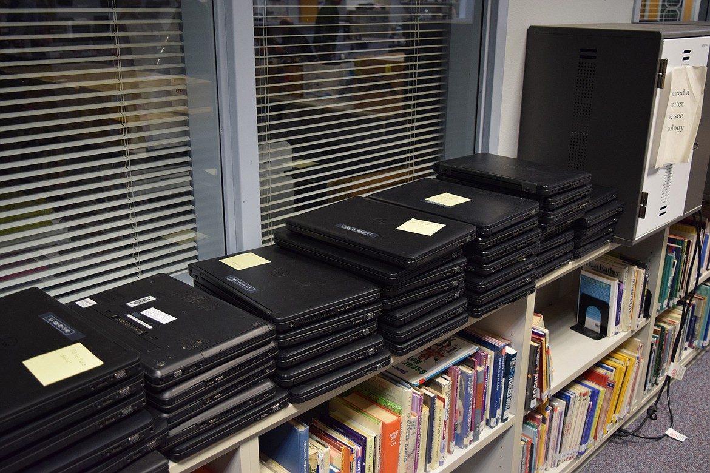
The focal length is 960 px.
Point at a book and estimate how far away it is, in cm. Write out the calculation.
Location: (495, 369)
Endpoints: (485, 332), (498, 422)
Size in pixels = sqrt((498 - 485)**2 + (422 - 332)**2) = 91 px
True size ~ 19.3 cm
Depth = focal length * true size / size in pixels = 960 * 19.3 / 91 = 203.6 cm
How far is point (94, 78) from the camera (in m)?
1.622
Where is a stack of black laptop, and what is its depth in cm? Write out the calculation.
Location: (190, 356)
Endpoints: (113, 288), (258, 416)
Size in pixels = sqrt((258 - 113)**2 + (416 - 288)**2) = 193 px
True size ~ 29.4 cm
Depth = focal length * true size / size in pixels = 960 * 29.4 / 193 = 146.2 cm
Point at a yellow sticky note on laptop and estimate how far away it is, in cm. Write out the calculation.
Location: (62, 364)
Endpoints: (28, 369), (96, 356)
Size in pixels = sqrt((96 - 28)**2 + (369 - 356)**2) = 69 px
True size ~ 9.6 cm
Depth = focal length * true size / size in pixels = 960 * 9.6 / 69 = 133.6 cm
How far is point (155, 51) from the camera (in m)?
1.690
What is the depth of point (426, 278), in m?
1.684
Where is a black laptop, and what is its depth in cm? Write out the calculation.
Location: (175, 325)
Endpoints: (70, 304), (267, 342)
Size in pixels = sqrt((267 - 70)**2 + (342 - 304)**2) = 201 px
True size ~ 31.0 cm
Depth = focal length * true size / size in pixels = 960 * 31.0 / 201 = 148.1 cm
